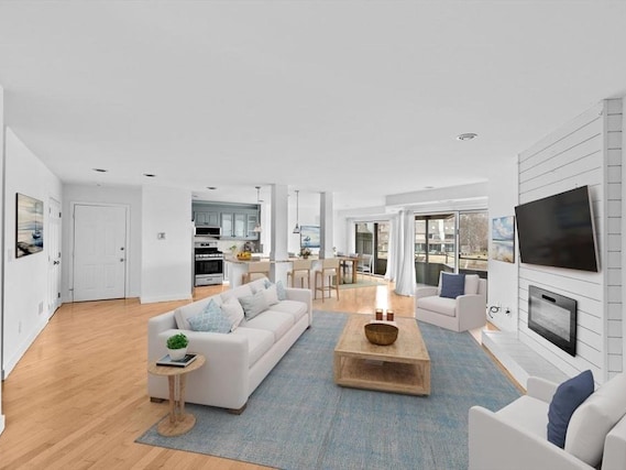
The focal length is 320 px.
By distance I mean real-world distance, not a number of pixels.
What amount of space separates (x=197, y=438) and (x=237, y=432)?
0.27 metres

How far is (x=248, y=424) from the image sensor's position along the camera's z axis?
2.47 metres

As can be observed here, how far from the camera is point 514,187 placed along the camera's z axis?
13.8 ft

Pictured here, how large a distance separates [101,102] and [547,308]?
469 cm

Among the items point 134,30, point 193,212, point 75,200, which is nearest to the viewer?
point 134,30

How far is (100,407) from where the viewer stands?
274cm

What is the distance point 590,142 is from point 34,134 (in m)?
5.43

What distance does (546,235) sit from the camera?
10.5 ft

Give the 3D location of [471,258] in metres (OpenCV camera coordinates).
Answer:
(3.52, 0.51, 6.89)

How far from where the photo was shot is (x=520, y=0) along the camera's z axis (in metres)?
1.40

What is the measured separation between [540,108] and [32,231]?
5862mm

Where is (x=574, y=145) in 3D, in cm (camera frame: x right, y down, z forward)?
(245, -83, 286)

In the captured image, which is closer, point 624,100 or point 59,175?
point 624,100

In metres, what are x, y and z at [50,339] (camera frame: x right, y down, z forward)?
(-3.59, 1.43, 4.50)

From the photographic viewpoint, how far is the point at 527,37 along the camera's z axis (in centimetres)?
165

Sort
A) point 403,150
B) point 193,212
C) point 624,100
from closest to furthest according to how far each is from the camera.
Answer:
point 624,100, point 403,150, point 193,212

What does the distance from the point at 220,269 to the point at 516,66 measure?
8.40 meters

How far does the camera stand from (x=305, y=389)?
302 cm

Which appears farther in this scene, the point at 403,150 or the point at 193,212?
the point at 193,212

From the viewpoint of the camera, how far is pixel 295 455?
213 centimetres

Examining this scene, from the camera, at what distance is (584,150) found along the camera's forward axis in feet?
8.93

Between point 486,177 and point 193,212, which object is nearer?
point 486,177

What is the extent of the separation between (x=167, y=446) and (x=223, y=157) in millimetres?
3275
